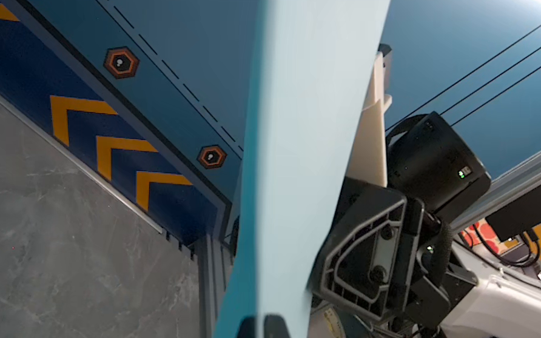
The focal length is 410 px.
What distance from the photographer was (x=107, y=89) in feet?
1.812

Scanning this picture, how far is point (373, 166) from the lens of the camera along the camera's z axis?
262mm

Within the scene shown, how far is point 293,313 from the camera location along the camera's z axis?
167 millimetres

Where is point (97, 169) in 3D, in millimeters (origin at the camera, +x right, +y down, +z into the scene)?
(-265, -2, 629)

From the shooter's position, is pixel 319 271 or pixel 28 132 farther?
pixel 28 132

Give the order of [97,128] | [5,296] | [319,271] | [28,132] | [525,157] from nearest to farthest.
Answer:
[319,271] → [5,296] → [28,132] → [97,128] → [525,157]

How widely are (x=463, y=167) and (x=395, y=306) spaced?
0.379 ft

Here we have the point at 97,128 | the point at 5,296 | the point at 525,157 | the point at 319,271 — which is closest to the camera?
the point at 319,271

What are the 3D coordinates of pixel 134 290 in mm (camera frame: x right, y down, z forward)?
(-163, 132, 512)

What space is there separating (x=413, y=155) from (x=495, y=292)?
0.550ft

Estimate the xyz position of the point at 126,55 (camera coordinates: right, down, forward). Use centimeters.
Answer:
(-19.3, -14.4, 52.7)

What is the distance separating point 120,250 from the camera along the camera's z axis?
0.524m

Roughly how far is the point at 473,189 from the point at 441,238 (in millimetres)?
47

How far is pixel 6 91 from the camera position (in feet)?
1.736

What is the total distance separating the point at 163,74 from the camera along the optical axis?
0.551m

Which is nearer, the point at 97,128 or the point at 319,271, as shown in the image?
the point at 319,271

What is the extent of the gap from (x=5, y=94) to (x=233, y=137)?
0.316 meters

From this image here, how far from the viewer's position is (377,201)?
0.228 metres

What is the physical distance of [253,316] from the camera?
89 millimetres

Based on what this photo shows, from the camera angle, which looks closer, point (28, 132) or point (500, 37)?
point (28, 132)

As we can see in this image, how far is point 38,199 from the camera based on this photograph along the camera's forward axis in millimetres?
445

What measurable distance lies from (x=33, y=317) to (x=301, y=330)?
0.964 ft

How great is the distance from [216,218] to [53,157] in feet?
0.996
